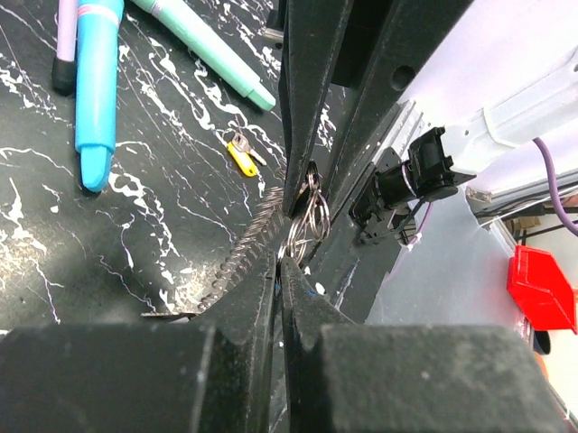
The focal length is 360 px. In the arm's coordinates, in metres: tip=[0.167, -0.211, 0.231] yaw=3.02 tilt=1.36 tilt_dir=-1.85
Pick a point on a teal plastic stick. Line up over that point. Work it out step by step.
Teal plastic stick: at (175, 13)
Going straight down, the gripper lands at: (277, 262)
Offset right in the picture ≈ -0.026 m
Offset up in the picture ≈ 0.326 m
Picture right, in the arm's axes = (cos(yaw), sin(yaw)) = (cos(3.02), sin(3.02)) = (-0.993, 0.121)
Picture up, in the arm's axes = (-sin(yaw), cos(yaw)) = (-0.121, -0.993)
Move = offset right · picture right + offset up · picture up = -0.026 · (-0.993, 0.121) + 0.326 · (-0.121, -0.993) = (-0.014, -0.327) m
Goal = tip + move = (0.167, -0.211) + (-0.014, -0.327) = (0.153, -0.538) m
Distance to move = √((-0.014)² + (-0.327)²) = 0.327 m
Lined up before moving (within 0.02 m)? 0.327 ≥ 0.02, so no
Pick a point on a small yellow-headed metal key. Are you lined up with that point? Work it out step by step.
Small yellow-headed metal key: at (239, 148)
Going straight down, the gripper lands at: (277, 262)
Offset right in the picture ≈ 0.085 m (measured in the arm's xy plane; from this camera angle, the point appears left of the landing spot)
Offset up in the picture ≈ 0.210 m
Picture right, in the arm's axes = (cos(yaw), sin(yaw)) = (cos(3.02), sin(3.02)) = (-0.993, 0.121)
Picture up, in the arm's axes = (-sin(yaw), cos(yaw)) = (-0.121, -0.993)
Move = offset right · picture right + offset up · picture up = 0.085 · (-0.993, 0.121) + 0.210 · (-0.121, -0.993) = (-0.110, -0.198) m
Goal = tip + move = (0.167, -0.211) + (-0.110, -0.198) = (0.057, -0.409) m
Distance to move = √((-0.110)² + (-0.198)²) = 0.227 m
Lined up (within 0.02 m)? 0.227 ≥ 0.02, so no
